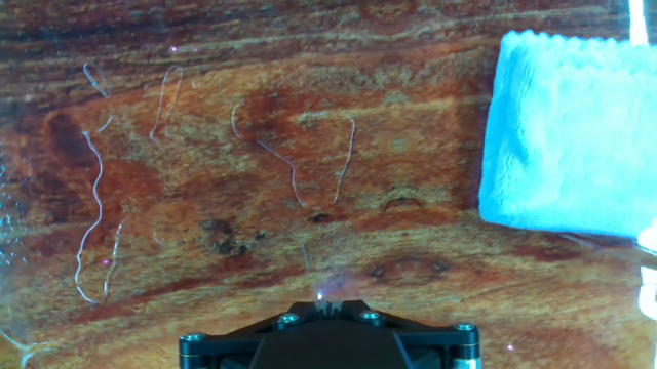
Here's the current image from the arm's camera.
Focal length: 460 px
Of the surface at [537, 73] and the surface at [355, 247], the surface at [537, 73] is higher.
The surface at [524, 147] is 4.4 centimeters above the table.
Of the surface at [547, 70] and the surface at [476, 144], the surface at [547, 70] is higher.
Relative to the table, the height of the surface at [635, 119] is 3.1 centimeters.
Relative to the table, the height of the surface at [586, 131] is 3.1 centimeters.
